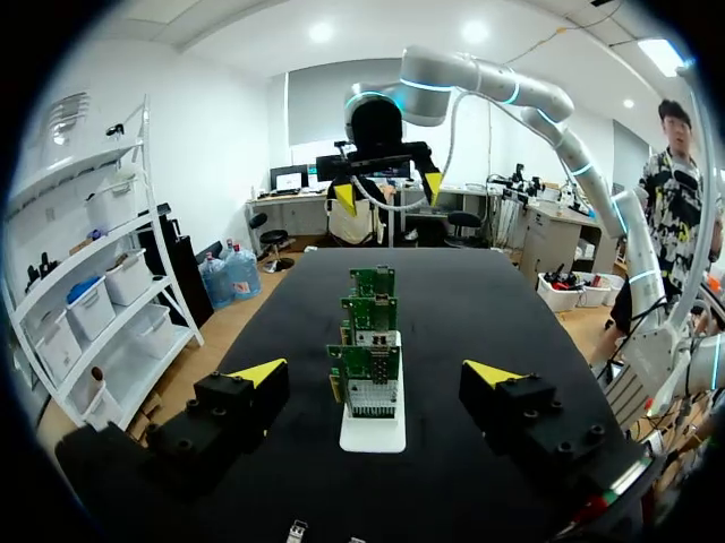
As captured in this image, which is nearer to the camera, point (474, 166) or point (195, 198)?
point (195, 198)

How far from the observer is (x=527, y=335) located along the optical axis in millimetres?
387

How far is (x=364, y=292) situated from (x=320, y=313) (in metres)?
0.19

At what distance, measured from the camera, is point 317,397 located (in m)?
0.31

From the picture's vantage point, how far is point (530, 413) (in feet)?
0.18

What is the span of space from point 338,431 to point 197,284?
72.55 inches

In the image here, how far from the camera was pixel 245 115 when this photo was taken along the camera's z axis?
210.6cm

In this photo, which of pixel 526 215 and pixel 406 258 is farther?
pixel 526 215

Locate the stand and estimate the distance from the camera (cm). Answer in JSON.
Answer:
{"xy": [373, 431], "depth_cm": 25.4}

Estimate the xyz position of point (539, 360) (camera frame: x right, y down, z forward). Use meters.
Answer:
(0.292, 0.148, 0.326)

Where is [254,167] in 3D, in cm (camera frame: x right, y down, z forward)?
(-152.5, -138.9, 254.4)

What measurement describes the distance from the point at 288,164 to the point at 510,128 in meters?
3.07

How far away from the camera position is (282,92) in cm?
240.8

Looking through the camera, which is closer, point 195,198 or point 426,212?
point 195,198

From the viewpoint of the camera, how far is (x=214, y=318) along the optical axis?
164.2 cm

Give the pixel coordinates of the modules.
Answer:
(297,527)

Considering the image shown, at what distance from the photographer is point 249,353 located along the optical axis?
38.1cm

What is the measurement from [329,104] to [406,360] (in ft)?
10.64

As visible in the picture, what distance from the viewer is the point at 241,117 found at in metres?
2.06
